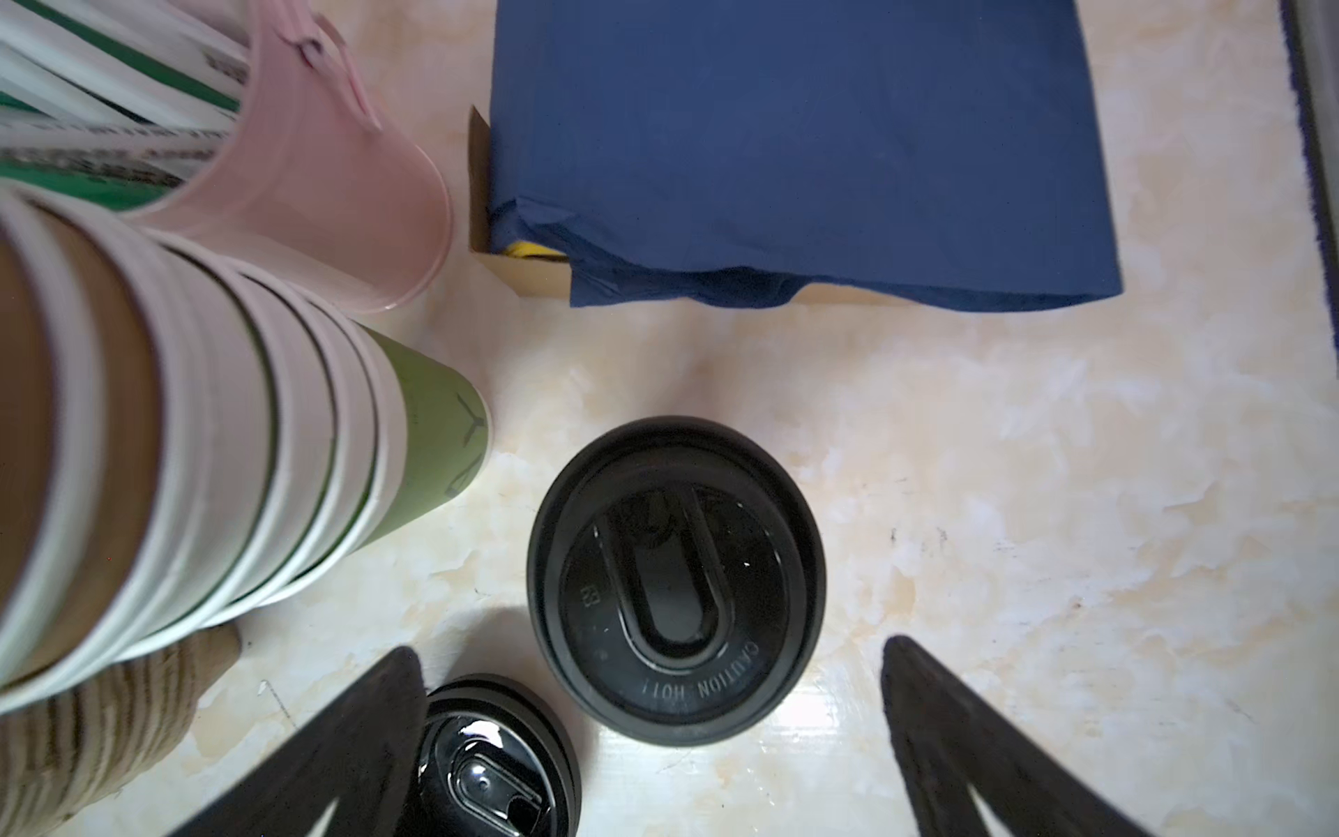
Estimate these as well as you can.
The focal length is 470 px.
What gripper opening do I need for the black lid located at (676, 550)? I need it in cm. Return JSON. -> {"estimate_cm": 8.7}
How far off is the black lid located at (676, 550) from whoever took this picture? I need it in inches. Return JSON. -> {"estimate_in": 5.1}
